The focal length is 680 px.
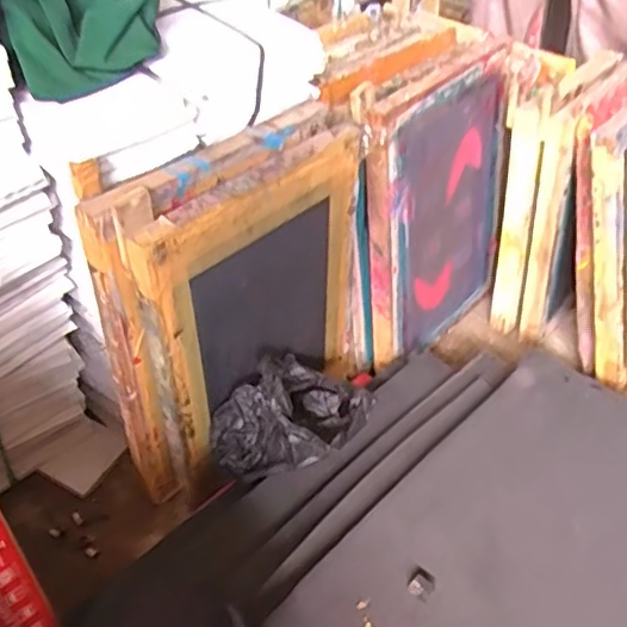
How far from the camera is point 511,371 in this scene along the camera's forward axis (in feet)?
3.314

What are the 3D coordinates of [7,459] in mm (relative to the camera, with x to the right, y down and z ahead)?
(-425, 203, 911)

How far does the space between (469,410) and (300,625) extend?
1.313ft

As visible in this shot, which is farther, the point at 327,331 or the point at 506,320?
the point at 506,320

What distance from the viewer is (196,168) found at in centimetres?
75.3

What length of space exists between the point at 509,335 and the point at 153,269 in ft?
2.525

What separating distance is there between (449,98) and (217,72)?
38.1 cm

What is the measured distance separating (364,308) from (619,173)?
40.5 cm

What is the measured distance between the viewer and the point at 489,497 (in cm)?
84.0

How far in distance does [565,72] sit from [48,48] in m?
0.823

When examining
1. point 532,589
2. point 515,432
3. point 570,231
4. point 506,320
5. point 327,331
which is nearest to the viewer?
point 532,589

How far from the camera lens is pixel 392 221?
39.41 inches

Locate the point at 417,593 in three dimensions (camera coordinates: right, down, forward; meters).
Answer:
(0.113, 0.305, 0.732)

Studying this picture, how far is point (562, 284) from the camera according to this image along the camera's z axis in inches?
46.89

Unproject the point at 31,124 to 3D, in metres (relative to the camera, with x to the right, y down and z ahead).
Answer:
(-0.299, -0.199, 0.724)

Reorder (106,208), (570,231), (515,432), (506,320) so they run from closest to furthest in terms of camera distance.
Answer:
(106,208) < (515,432) < (570,231) < (506,320)

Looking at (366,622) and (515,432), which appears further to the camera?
(515,432)

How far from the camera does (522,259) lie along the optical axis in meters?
1.195

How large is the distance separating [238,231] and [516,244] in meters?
0.594

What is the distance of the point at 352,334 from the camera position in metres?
1.083

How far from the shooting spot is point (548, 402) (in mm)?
970

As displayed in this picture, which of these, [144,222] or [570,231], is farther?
[570,231]

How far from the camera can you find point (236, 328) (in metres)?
0.832
